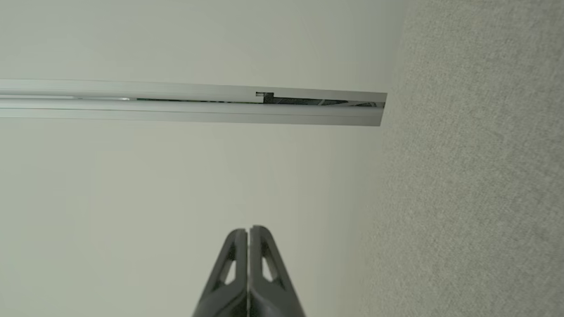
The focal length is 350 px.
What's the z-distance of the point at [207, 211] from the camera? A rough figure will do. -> about 752 mm
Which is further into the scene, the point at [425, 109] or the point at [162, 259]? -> the point at [162, 259]
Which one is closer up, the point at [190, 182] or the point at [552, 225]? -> the point at [552, 225]
